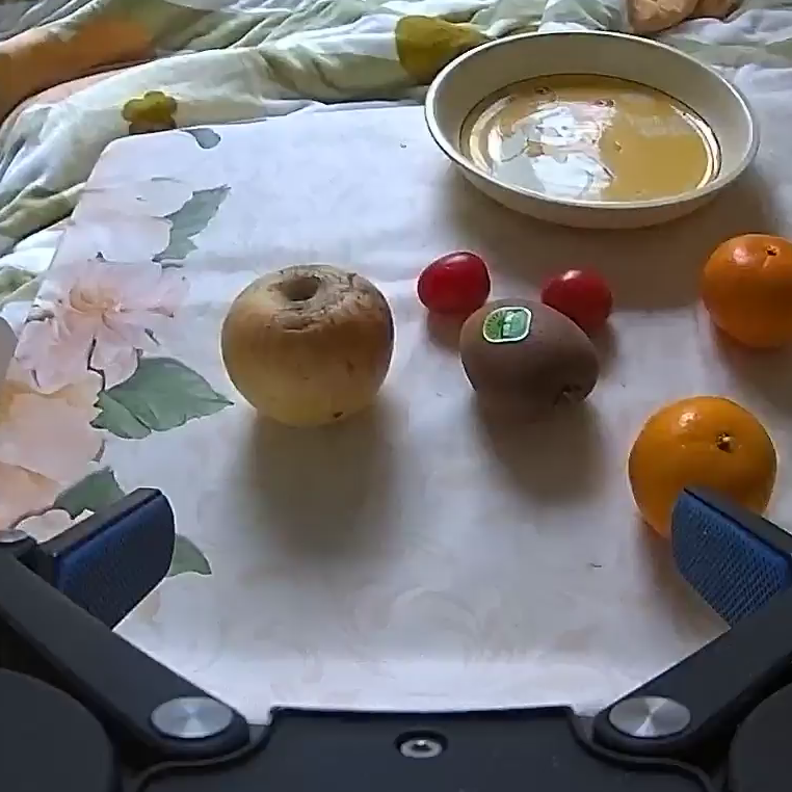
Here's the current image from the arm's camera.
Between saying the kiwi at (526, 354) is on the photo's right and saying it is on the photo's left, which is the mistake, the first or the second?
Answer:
the second
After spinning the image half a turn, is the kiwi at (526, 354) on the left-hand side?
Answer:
yes
